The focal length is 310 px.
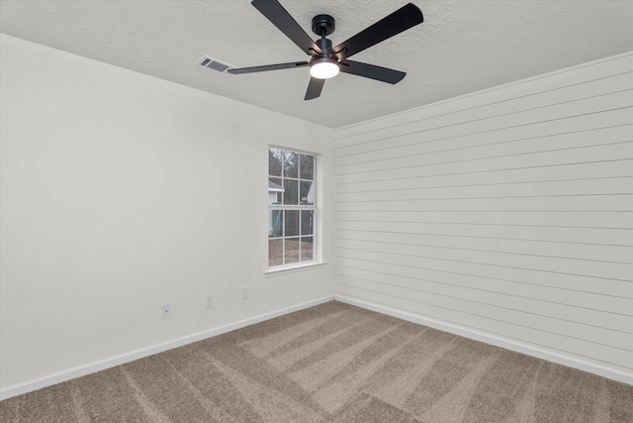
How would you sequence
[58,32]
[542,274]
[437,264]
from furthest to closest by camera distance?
[437,264] → [542,274] → [58,32]

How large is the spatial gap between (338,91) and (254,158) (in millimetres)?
1211

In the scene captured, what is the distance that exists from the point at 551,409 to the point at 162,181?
3.54 meters

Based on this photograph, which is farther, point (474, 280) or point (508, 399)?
point (474, 280)

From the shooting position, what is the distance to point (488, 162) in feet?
10.2

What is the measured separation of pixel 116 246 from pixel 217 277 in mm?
1003

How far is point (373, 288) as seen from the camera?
13.4 feet

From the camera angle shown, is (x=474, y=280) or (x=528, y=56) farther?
(x=474, y=280)

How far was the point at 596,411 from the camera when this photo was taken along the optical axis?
2074 millimetres

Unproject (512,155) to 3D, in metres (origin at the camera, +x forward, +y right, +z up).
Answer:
(2.94, 1.87, 0.54)

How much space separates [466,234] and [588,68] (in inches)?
67.8

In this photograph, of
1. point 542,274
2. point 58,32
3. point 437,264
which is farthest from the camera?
point 437,264

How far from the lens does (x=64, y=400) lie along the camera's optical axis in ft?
7.04

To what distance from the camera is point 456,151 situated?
3330mm

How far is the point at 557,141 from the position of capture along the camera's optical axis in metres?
2.71

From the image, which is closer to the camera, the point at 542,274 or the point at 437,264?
the point at 542,274

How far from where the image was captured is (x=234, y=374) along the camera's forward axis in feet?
8.14

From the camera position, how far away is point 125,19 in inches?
78.4

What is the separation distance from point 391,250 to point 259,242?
164 cm

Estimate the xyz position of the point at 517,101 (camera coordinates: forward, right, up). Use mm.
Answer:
(2900, 1894, 1033)

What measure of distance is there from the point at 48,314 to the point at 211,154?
188 centimetres

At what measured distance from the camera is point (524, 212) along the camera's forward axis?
2873 mm

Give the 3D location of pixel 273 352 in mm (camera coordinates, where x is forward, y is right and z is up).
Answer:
(2879, -402, -1312)
